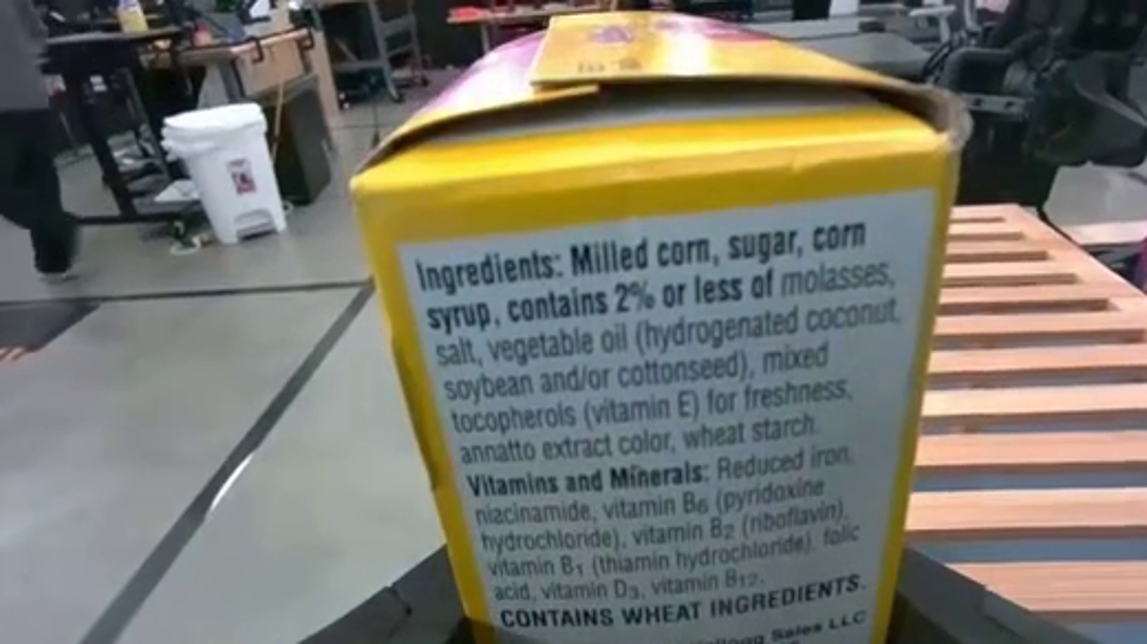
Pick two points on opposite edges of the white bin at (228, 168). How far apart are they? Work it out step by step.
Actual size ≈ 61.2 cm
Edges: (210, 109), (238, 241)
Apparent size = √((238 - 210)² + (241 - 109)²) = 135 px
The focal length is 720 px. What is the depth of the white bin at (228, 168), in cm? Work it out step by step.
Depth = focal length · actual size / apparent size = 720 · 61.2 / 135 = 326.4 cm
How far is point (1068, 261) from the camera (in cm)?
32.2
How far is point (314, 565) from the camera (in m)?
1.63
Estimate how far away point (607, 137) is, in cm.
5.2
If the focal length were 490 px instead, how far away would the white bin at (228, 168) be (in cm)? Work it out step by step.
Depth = focal length · actual size / apparent size = 490 · 61.2 / 135 = 222.1 cm
